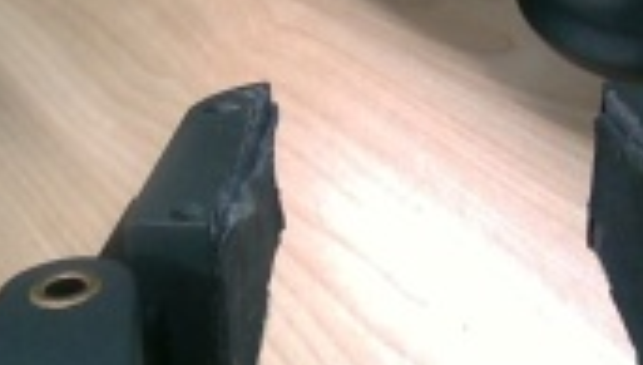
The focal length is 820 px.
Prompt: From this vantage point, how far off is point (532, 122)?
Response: 0.276 m.

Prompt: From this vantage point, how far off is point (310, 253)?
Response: 0.273 m.

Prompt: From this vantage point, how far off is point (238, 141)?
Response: 0.089 m.

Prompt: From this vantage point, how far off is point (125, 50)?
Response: 0.360 m.

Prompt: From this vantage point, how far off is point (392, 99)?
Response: 0.300 m.

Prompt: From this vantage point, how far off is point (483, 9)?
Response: 0.312 m.

